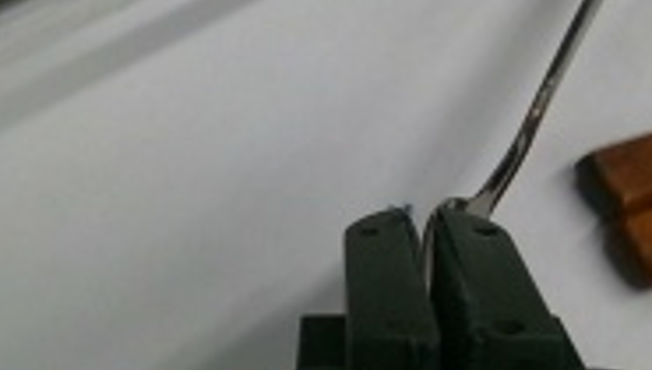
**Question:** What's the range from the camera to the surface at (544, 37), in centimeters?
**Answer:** 19.9

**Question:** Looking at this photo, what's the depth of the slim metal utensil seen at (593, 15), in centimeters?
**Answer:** 20.5

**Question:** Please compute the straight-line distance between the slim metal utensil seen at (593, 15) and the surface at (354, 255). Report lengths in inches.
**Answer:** 5.5

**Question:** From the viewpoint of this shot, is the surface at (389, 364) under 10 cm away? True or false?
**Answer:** True.

